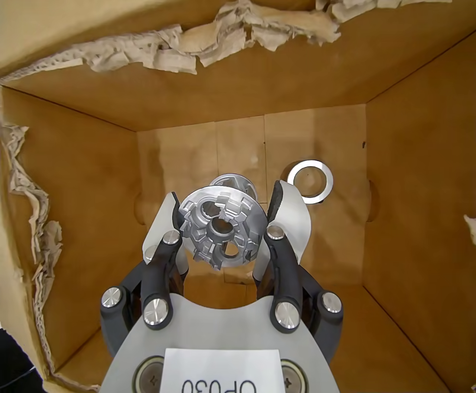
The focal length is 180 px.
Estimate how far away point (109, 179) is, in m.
0.195
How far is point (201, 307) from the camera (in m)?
0.061
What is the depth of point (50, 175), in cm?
13.4
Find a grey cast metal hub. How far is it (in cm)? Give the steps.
Pixel: (243, 217)
Endpoints: (189, 237), (261, 208)
Size in pixels = sqrt((261 - 189)**2 + (237 - 208)**2) = 78 px
True size ~ 4.8 cm
Distance = focal length * true size / size in pixels = 180 * 4.8 / 78 = 11.1 cm
